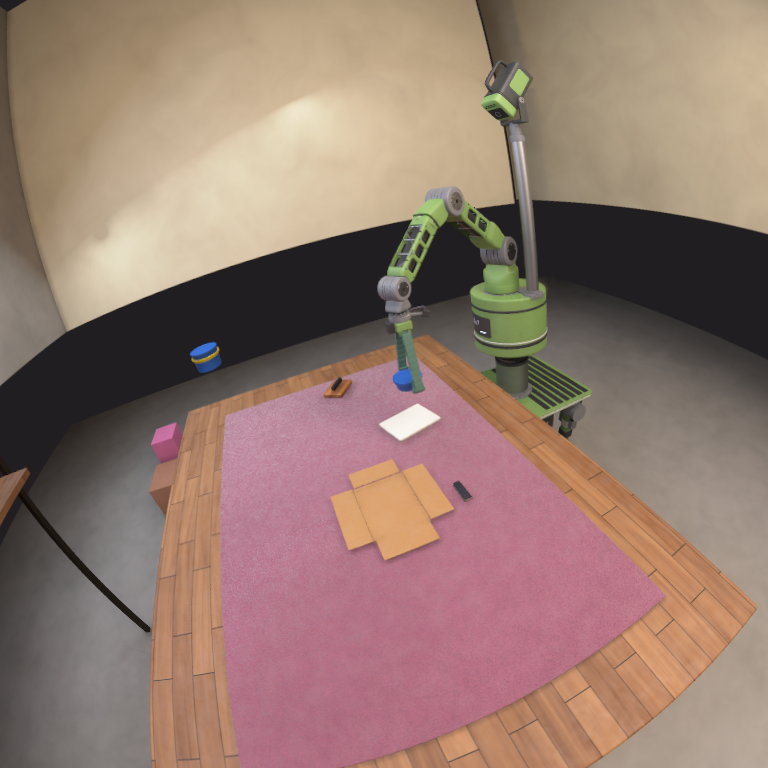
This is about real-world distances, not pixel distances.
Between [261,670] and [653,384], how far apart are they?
299.7 centimetres

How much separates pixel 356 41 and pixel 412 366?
7.477ft

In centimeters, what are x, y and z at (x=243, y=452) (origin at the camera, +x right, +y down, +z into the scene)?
(-54.1, 26.4, 140.3)

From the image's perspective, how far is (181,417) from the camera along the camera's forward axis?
3.417 metres

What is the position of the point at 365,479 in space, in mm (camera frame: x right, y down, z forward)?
(-56, 291, 1151)

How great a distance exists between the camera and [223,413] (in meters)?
1.728

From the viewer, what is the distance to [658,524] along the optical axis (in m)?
0.765

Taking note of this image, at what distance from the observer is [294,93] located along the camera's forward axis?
1876mm

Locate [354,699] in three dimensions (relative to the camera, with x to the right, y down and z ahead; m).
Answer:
(-0.058, 0.617, 0.576)

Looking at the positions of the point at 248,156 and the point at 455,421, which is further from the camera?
the point at 248,156

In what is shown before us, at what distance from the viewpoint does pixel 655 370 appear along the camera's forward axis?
2591 mm

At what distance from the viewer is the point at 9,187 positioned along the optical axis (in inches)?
52.12

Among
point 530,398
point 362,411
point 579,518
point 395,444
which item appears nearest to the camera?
point 579,518

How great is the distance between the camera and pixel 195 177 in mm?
1918

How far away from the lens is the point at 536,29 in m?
1.804

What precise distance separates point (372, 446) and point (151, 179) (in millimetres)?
2072

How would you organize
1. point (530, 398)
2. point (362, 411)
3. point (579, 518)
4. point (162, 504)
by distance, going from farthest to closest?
point (162, 504)
point (530, 398)
point (362, 411)
point (579, 518)

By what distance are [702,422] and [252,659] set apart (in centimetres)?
276.3

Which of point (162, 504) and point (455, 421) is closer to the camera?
point (455, 421)

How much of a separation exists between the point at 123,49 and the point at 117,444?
341.3 cm

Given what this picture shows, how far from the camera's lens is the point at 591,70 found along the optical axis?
1640mm

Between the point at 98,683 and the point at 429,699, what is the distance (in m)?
1.823

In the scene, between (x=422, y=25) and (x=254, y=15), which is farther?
(x=422, y=25)
